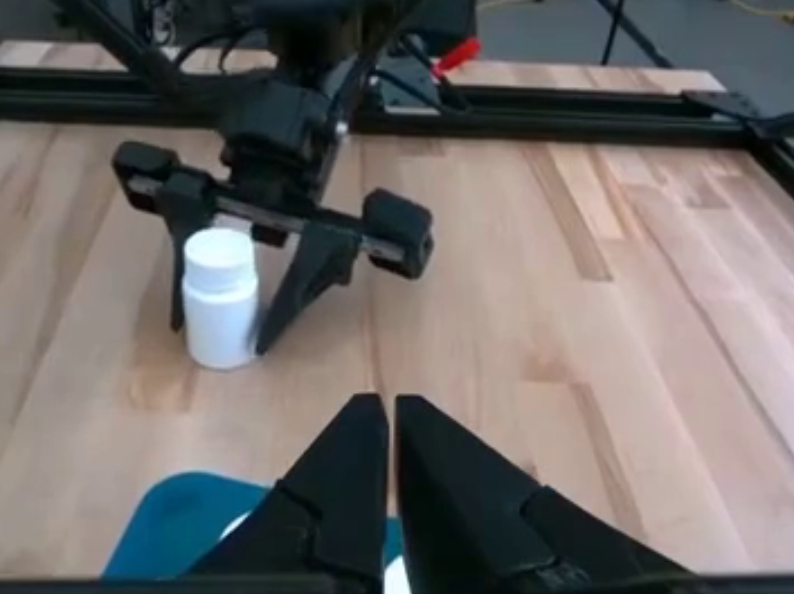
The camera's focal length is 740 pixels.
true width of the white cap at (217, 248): 35 mm
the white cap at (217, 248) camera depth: 379 mm
